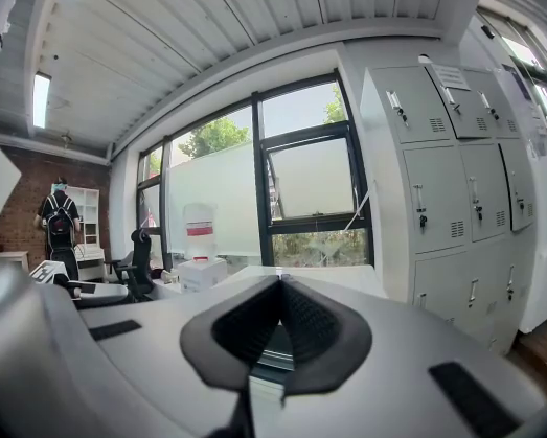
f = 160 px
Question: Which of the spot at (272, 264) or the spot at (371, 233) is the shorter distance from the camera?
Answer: the spot at (371, 233)

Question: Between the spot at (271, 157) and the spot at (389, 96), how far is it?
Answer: 1.27 meters

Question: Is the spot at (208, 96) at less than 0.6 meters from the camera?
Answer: no

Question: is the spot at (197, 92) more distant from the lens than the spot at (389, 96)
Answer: yes

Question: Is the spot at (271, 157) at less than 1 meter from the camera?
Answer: no

